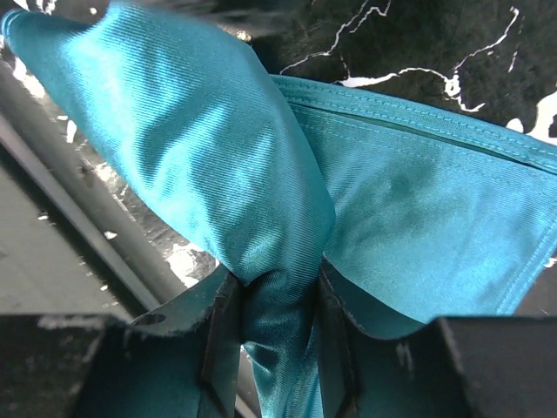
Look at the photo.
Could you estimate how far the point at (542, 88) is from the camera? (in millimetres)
115 mm

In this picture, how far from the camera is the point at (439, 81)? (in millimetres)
121 mm

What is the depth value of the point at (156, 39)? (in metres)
0.090 m

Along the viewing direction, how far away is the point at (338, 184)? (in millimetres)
135 mm

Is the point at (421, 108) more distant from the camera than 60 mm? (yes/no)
yes

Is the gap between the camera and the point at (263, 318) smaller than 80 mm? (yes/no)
no

